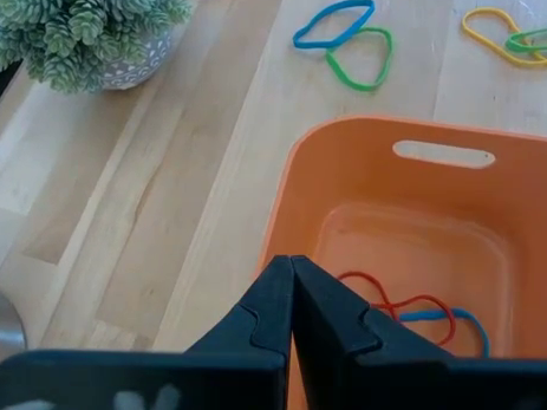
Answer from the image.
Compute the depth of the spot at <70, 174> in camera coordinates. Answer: 297 millimeters
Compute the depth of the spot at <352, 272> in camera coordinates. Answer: 242 millimeters
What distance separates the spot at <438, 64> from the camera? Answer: 300 millimeters
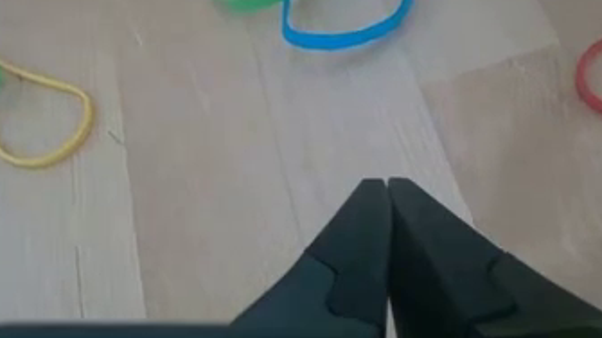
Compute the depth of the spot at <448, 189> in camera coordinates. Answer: 165 millimeters
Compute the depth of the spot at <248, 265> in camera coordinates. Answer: 165 millimeters
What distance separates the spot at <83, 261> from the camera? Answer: 174 millimeters
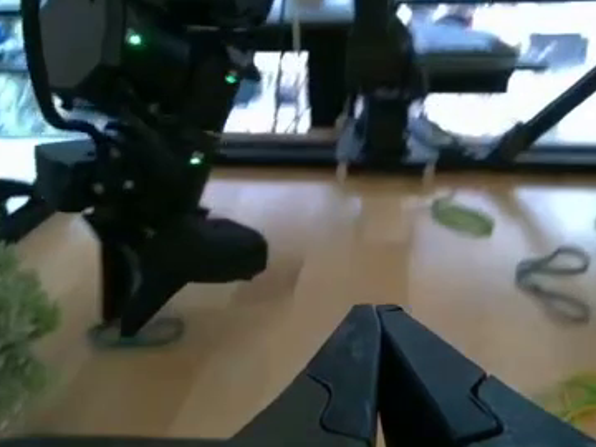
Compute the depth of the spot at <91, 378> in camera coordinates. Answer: 349 millimeters
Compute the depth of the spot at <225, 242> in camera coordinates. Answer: 325 millimeters
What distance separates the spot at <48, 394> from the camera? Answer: 336 millimeters
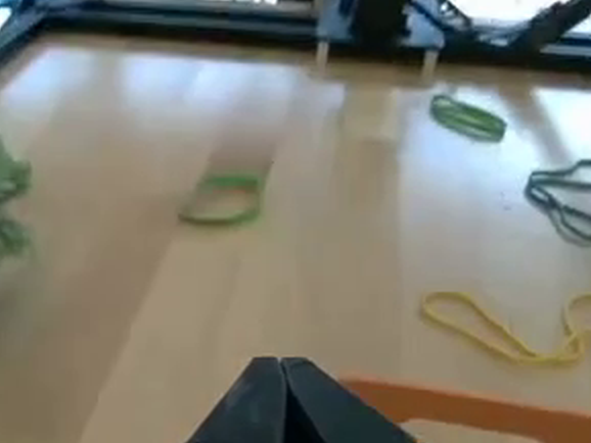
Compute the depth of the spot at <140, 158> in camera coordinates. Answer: 495 millimeters
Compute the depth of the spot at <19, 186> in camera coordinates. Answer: 305 millimeters
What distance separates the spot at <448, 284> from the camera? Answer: 396 millimeters
